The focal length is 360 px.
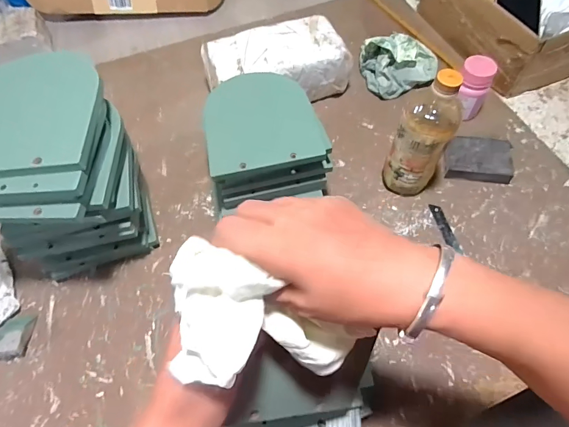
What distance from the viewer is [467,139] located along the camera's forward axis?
585mm

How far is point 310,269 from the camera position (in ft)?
0.649

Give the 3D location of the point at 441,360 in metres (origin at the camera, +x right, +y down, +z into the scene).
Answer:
(0.199, 0.185, 0.448)

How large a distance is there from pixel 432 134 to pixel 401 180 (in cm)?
10.5

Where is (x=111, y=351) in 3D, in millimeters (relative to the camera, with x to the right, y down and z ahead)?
(-227, 181, 484)

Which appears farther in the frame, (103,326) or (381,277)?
(103,326)

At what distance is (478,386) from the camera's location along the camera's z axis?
428 mm

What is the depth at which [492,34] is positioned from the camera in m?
0.643

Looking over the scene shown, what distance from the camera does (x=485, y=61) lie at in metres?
0.577

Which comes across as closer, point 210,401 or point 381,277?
point 381,277

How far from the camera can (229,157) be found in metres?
0.454

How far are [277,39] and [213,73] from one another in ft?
0.398

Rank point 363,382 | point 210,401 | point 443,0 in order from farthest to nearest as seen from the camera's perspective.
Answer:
point 443,0 → point 363,382 → point 210,401

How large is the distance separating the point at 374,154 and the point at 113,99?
1.646 feet

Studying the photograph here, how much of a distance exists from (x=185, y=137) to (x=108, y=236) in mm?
248

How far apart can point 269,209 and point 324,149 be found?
0.811ft

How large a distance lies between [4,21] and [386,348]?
3.117 feet

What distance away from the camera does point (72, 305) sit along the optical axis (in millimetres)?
515

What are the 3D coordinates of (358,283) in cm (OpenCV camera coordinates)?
(4.1, 3.8, 19.5)

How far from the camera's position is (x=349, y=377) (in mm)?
325

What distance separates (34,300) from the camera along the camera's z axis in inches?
20.50

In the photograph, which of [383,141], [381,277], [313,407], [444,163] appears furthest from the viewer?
[383,141]

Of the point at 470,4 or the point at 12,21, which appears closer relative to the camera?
the point at 470,4
